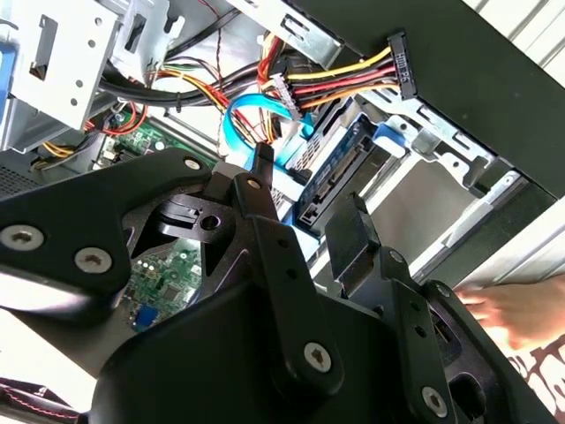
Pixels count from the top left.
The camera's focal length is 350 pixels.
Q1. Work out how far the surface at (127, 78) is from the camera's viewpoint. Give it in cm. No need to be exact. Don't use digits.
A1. Twenty-six centimetres

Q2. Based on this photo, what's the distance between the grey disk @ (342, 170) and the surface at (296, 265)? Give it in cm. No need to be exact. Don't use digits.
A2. Twelve centimetres

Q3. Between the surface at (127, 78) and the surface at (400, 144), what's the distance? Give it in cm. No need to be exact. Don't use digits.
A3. Twenty-one centimetres

